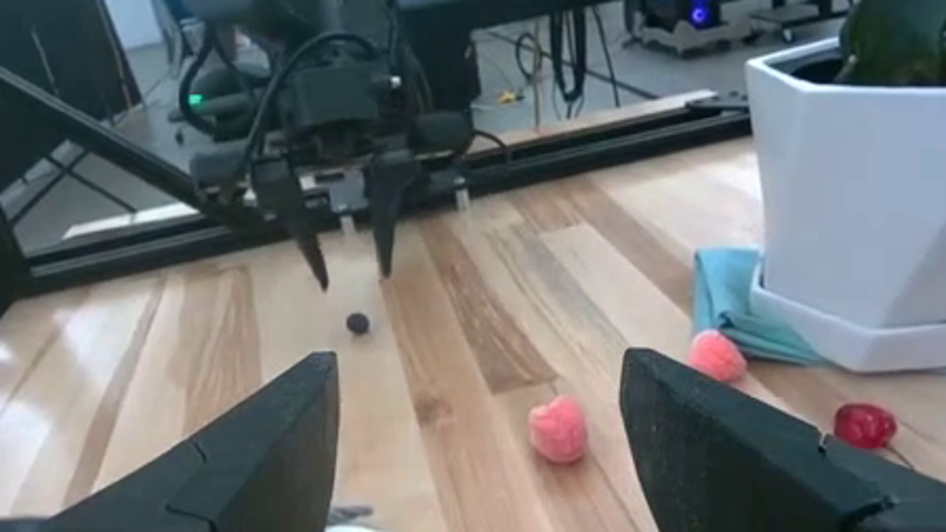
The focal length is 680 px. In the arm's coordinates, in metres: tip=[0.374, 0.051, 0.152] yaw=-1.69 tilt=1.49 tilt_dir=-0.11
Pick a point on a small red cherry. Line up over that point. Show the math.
Small red cherry: at (865, 423)
Where the gripper would land: below the picture
Offset right in the picture ~ 0.165 m
Offset up in the picture ~ 0.145 m
Picture right, in the arm's axes = (cos(yaw), sin(yaw)) = (cos(-1.69), sin(-1.69)) = (-0.119, -0.993)
Picture up, in the arm's axes = (-sin(yaw), cos(yaw)) = (0.993, -0.119)
Move = offset right * picture right + offset up * picture up = 0.165 * (-0.119, -0.993) + 0.145 * (0.993, -0.119) = (0.124, -0.181) m
New position = tip + move = (0.374, 0.051) + (0.124, -0.181) = (0.498, -0.130) m
Distance to move = sqrt(0.124**2 + (-0.181)**2) = 0.219 m
Lined up to begin with (within 0.02 m)? 0.219 >= 0.02, so no
